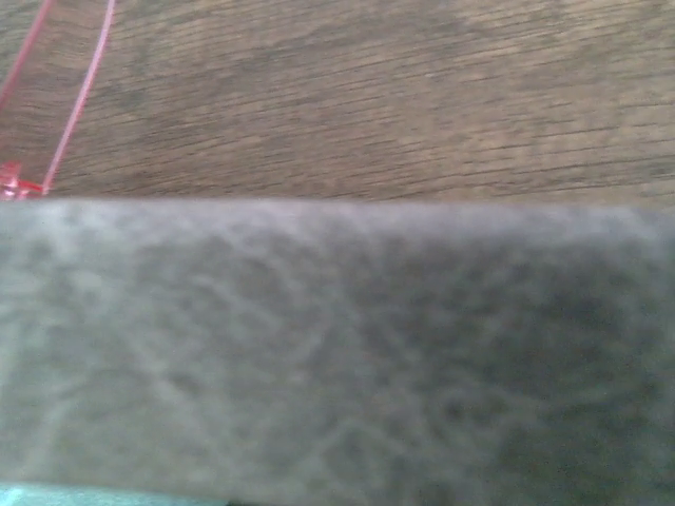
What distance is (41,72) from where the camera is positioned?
127 mm

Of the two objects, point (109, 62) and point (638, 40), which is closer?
point (638, 40)

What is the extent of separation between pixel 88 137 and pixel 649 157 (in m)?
0.15

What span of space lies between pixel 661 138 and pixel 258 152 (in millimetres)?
102

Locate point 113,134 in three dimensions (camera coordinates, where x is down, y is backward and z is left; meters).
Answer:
(-0.035, -0.121, 0.066)

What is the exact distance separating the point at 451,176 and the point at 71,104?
115 mm

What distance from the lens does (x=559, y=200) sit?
0.10 metres

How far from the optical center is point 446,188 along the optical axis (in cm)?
10.6

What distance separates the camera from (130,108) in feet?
0.40

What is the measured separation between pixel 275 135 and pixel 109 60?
0.195 ft

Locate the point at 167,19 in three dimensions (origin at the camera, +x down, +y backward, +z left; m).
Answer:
(-0.070, -0.123, 0.051)

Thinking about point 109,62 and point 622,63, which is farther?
point 109,62

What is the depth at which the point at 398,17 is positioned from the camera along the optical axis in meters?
0.11

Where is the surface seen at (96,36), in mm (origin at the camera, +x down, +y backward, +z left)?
(-67, -126, 74)

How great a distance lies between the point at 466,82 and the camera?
0.354ft

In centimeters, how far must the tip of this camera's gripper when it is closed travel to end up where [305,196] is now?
5.3

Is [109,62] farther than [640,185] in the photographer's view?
Yes

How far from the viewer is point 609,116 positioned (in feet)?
0.33

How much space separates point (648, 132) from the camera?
0.329 ft

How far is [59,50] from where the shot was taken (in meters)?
0.13

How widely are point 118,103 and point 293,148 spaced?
5.6 cm

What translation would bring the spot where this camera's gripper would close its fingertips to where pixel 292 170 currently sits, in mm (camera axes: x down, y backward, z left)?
(-57, -17, 13)

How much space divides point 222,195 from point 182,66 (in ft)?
0.14

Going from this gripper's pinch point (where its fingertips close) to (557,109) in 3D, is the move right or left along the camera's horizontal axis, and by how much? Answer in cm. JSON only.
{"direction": "right", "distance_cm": 5.5}
